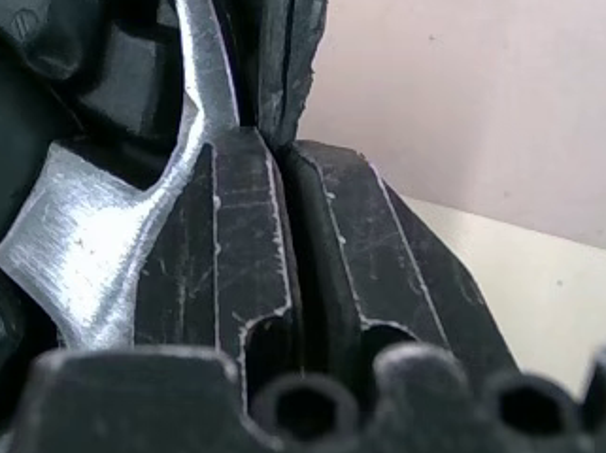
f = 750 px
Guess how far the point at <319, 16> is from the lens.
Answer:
It's roughly 0.109 metres from the lens.
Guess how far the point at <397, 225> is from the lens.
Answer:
It's roughly 0.082 metres from the lens.
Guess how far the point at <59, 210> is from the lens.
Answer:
It's roughly 0.117 metres from the lens.
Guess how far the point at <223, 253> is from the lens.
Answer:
It's roughly 0.073 metres from the lens.
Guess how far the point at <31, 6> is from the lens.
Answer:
It's roughly 0.111 metres from the lens.
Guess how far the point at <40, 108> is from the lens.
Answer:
It's roughly 0.118 metres from the lens.
